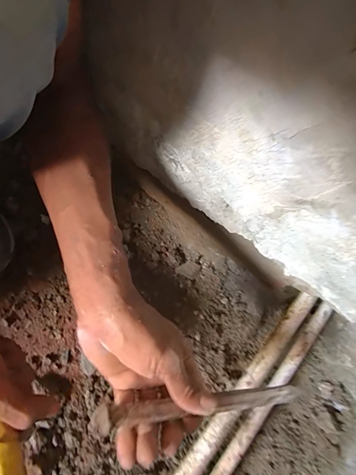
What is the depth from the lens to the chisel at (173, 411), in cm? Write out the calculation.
Opposite edges: (107, 417), (301, 391)
Physical span across the view ~ 17.5 cm
Span in the image = sqrt((301 - 107)**2 + (417 - 391)**2) = 196 px
Focal length ~ 310 px
Depth = focal length * physical span / span in the image = 310 * 17.5 / 196 = 27.7 cm
